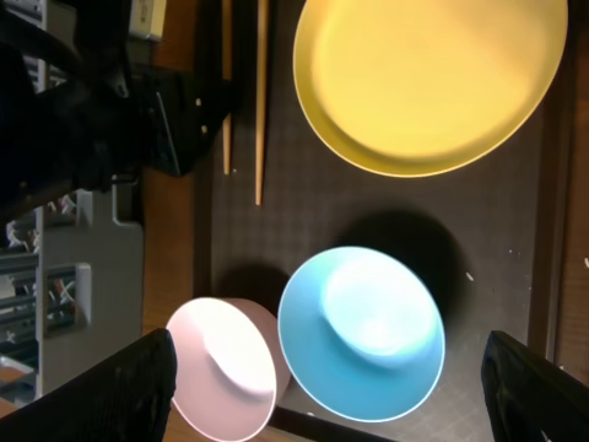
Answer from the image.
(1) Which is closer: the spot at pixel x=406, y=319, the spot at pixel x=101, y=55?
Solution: the spot at pixel x=101, y=55
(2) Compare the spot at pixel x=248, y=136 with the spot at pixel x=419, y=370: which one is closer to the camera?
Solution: the spot at pixel x=419, y=370
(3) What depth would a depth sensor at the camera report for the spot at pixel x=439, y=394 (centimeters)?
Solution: about 28.6 cm
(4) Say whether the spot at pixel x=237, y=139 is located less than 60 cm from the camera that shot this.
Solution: yes
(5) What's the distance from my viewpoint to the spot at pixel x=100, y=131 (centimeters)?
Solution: about 25.3 cm
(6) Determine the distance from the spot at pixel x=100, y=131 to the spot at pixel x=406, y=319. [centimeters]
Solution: about 24.4 cm
